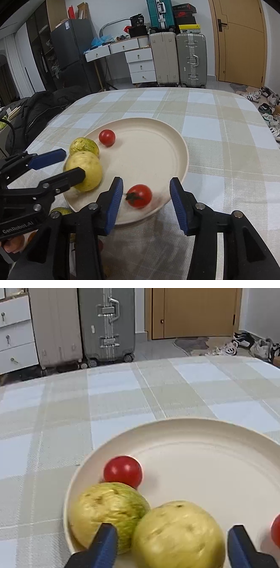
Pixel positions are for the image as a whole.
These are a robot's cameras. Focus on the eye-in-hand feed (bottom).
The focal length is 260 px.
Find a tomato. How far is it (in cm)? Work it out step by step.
Location: (122, 471)
Edges: (104, 466), (143, 475)
Apparent span = sqrt((143 - 104)^2 + (475 - 466)^2) = 40 px
Physical span ≈ 3.5 cm
Distance from the camera = focal length * physical span / apparent span = 260 * 3.5 / 40 = 22.8 cm
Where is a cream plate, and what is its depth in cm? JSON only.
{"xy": [220, 451], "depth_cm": 29.2}
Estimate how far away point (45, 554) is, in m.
0.192
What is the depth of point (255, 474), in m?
0.261
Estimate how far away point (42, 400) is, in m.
0.391
